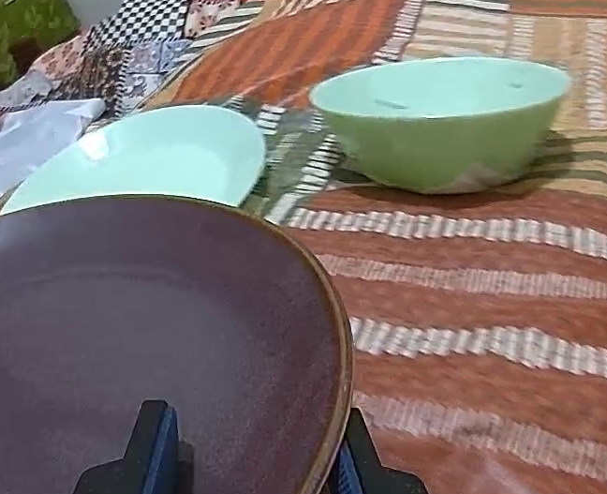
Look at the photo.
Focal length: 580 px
Query: Determine whether the point at (606, 121) is located at a distance greater than 800 mm from the camera.
Result: No
Query: How far into the scene is the point at (600, 159), counting from the camera?
Result: The camera is 290 mm from the point at (600, 159).
Query: Okay, the point at (313, 325) versus the point at (247, 177): which one's closer to the camera?
Result: The point at (313, 325) is the nearer one.
